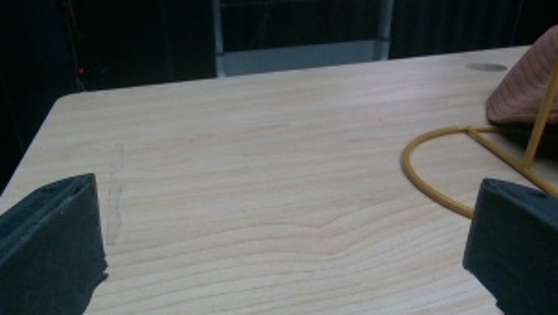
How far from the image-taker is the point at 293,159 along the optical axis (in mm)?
318

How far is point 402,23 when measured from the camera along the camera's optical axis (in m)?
2.388

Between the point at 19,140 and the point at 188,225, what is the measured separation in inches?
55.07

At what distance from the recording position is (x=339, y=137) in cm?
35.8

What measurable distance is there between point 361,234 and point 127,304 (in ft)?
0.426

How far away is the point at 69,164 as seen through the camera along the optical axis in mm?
314

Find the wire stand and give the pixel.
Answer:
(446,168)

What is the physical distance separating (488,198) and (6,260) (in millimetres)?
97

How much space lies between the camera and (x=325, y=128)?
14.81 inches

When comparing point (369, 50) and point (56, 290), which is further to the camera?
point (369, 50)

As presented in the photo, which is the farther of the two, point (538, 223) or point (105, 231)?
point (105, 231)

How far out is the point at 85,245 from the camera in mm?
83

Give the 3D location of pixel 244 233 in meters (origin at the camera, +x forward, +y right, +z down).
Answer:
(0.231, -0.021, 0.044)

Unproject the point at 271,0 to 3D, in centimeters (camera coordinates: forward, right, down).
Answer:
(188.6, -3.7, -71.8)

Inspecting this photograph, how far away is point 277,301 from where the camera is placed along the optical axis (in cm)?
18.2

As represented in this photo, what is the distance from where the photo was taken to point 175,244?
221mm

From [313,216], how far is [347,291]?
6.4cm
